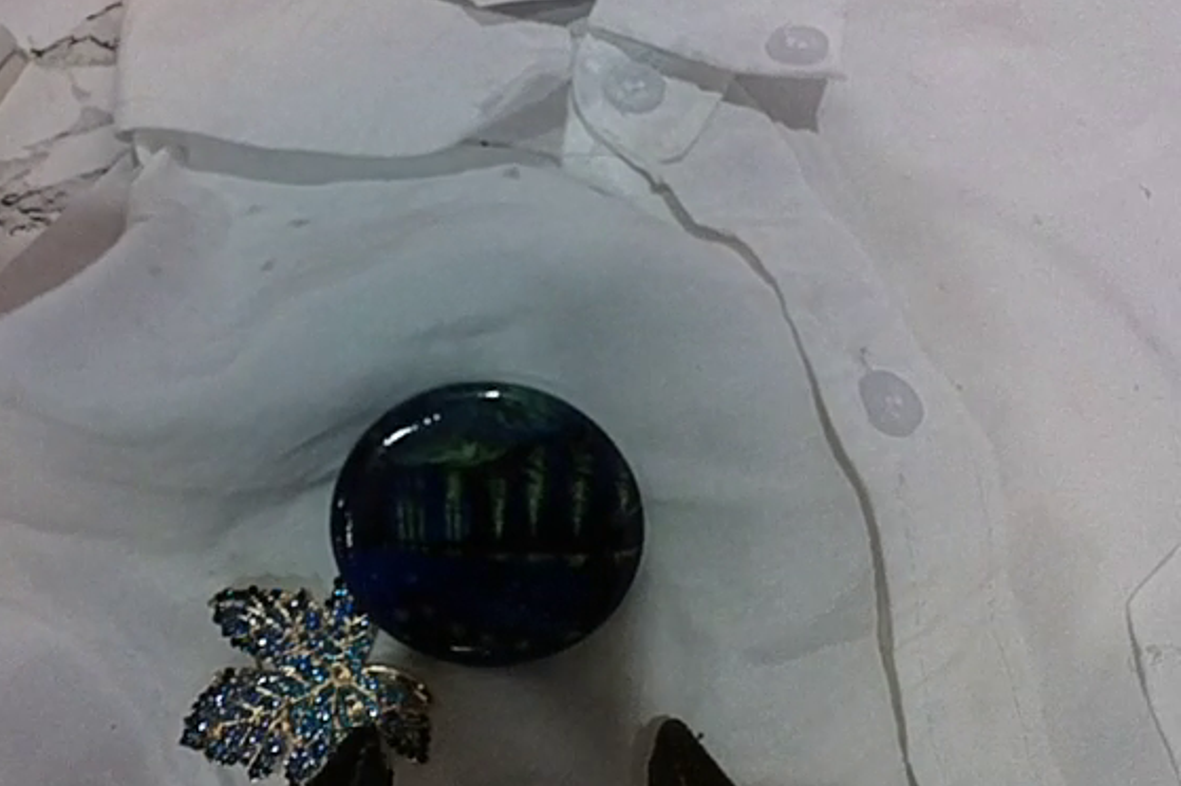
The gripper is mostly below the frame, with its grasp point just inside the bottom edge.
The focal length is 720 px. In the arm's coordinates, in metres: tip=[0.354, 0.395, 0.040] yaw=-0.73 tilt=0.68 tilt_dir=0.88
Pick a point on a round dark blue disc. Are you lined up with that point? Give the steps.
Round dark blue disc: at (489, 527)
Going straight down, the gripper lands at: (517, 747)
Gap right in the image: about -0.002 m
Gap up in the image: about 0.033 m
Image right, in the arm's axes = (cos(yaw), sin(yaw)) = (cos(-0.73), sin(-0.73)) = (0.745, -0.667)
Image up, in the arm's axes = (-sin(yaw), cos(yaw)) = (0.667, 0.745)
Move = gap right * image right + gap up * image up = -0.002 * (0.745, -0.667) + 0.033 * (0.667, 0.745) = (0.021, 0.026) m
New position = tip + move = (0.354, 0.395) + (0.021, 0.026) = (0.375, 0.421) m
Distance to move = sqrt(0.021^2 + 0.026^2) = 0.033 m
Lined up (within 0.02 m)? 0.033 >= 0.02, so no
